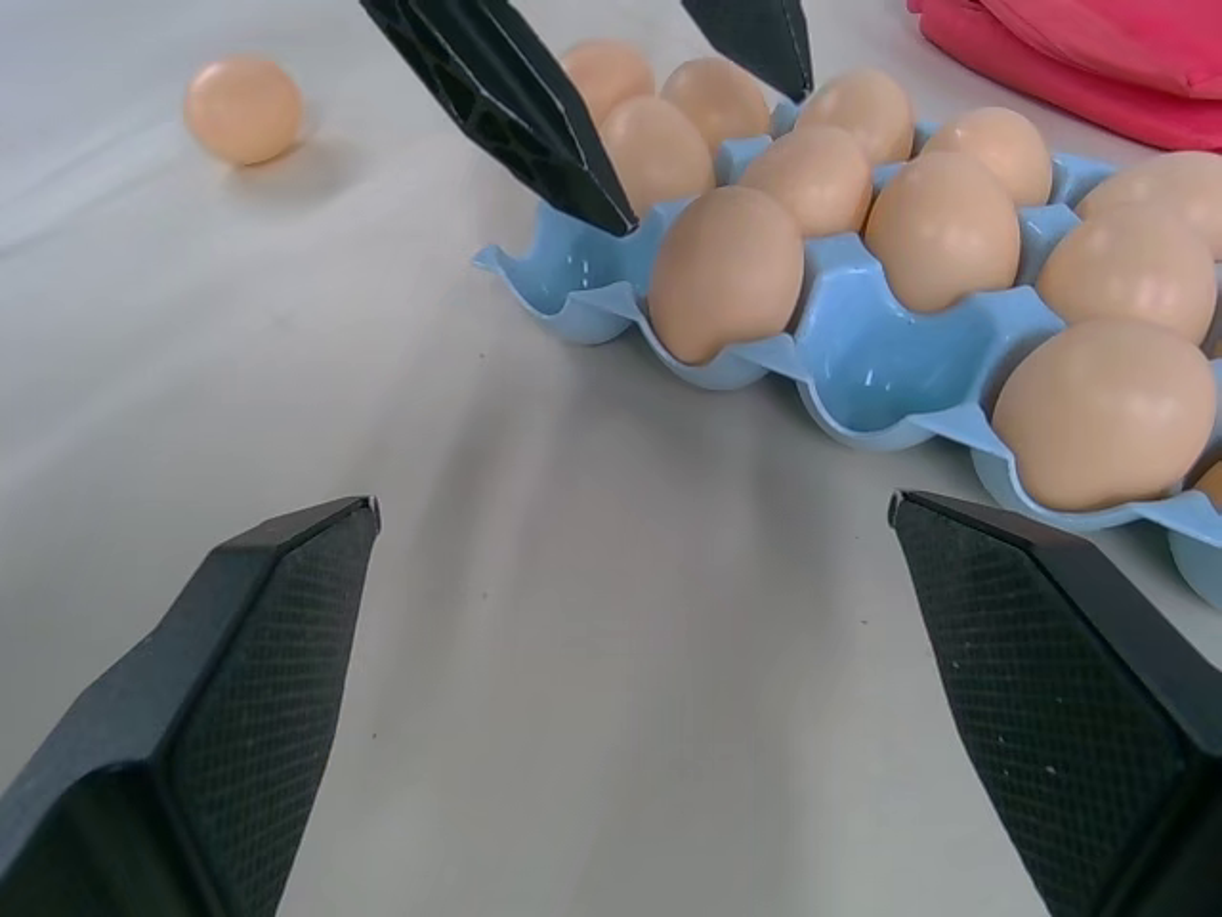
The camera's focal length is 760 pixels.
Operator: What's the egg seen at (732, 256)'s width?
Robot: It measures about 4.3 cm.
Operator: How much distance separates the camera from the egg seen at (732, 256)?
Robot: Estimated at 18.9 cm.
